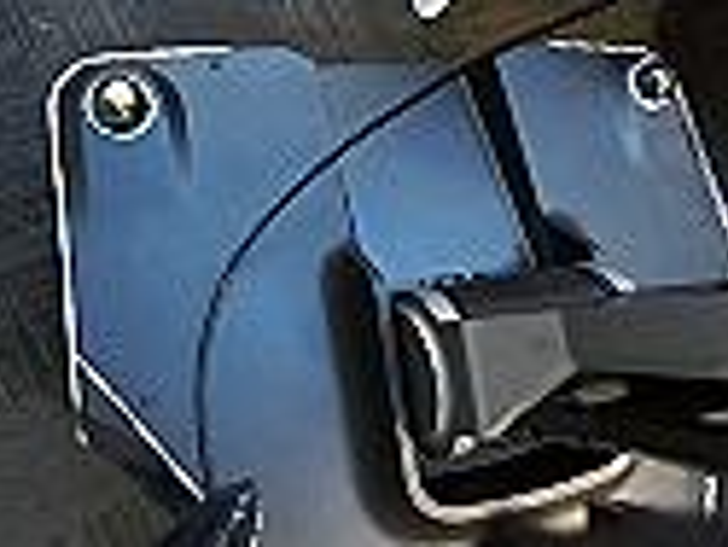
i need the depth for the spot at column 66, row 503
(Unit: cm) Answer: about 59.5 centimeters
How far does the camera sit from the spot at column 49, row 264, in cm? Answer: about 61.4 centimeters
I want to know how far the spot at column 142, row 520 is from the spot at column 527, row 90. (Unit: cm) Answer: about 66.4 centimeters
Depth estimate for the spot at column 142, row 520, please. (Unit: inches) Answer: about 24.4 inches
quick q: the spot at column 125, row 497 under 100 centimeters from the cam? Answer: yes
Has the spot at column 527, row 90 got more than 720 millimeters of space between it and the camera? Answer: no
